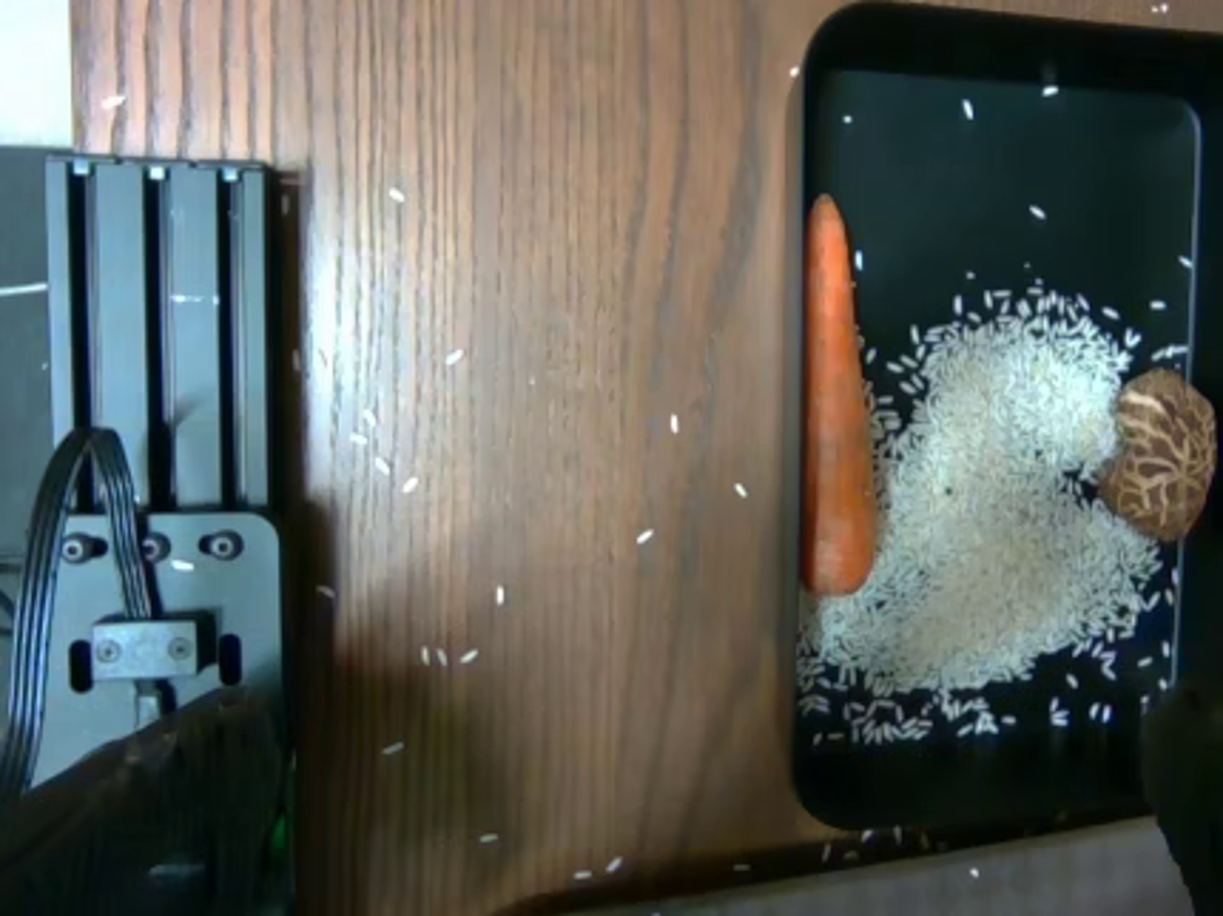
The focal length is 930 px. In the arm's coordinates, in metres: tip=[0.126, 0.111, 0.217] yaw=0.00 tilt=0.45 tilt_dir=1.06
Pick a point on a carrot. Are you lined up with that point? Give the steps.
Carrot: pixel (840, 485)
Spot straight below the gripper: (557, 458)
Error right in the picture: about 0.092 m
Error up in the picture: about -0.007 m
Picture right, in the arm's axes = (cos(yaw), sin(yaw)) = (cos(0.00), sin(0.00)) = (1.000, 0.000)
Picture up, in the arm's axes = (-sin(yaw), cos(yaw)) = (0.000, 1.000)
Move = error right * picture right + error up * picture up = 0.092 * (1.000, 0.000) + (-0.007) * (0.000, 1.000) = (0.092, -0.007) m
Goal = tip + move = (0.126, 0.111) + (0.092, -0.007) = (0.218, 0.104) m
Length of the move = sqrt(0.092^2 + (-0.007)^2) = 0.092 m
Lined up (within 0.02 m)? 0.092 >= 0.02, so no
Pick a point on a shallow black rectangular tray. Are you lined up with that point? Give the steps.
Shallow black rectangular tray: pixel (1150, 152)
Spot straight below the gripper: (557, 458)
Error right in the picture: about 0.223 m
Error up in the picture: about 0.115 m
Picture right, in the arm's axes = (cos(yaw), sin(yaw)) = (cos(0.00), sin(0.00)) = (1.000, 0.000)
Picture up, in the arm's axes = (-sin(yaw), cos(yaw)) = (0.000, 1.000)
Move = error right * picture right + error up * picture up = 0.223 * (1.000, 0.000) + 0.115 * (0.000, 1.000) = (0.223, 0.115) m
Goal = tip + move = (0.126, 0.111) + (0.223, 0.115) = (0.349, 0.226) m
Length of the move = sqrt(0.223^2 + 0.115^2) = 0.251 m
Lined up (within 0.02 m)? 0.251 >= 0.02, so no
